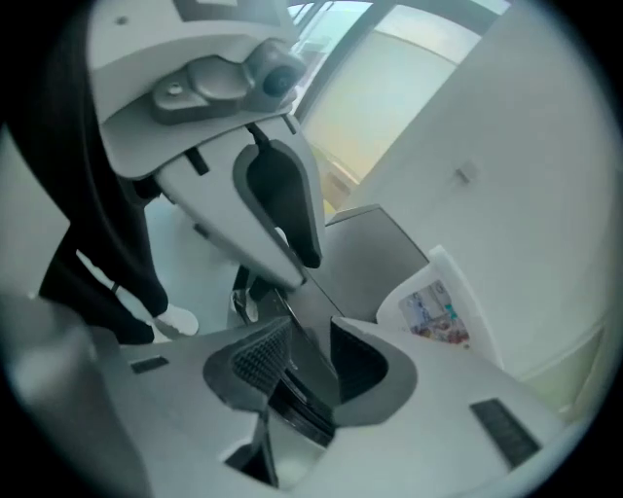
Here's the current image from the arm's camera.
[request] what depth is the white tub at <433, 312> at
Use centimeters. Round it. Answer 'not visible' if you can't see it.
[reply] 9
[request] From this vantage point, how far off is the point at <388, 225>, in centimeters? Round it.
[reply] 38
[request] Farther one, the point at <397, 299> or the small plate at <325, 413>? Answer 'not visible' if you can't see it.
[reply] not visible
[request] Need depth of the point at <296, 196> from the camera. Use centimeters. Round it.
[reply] 12
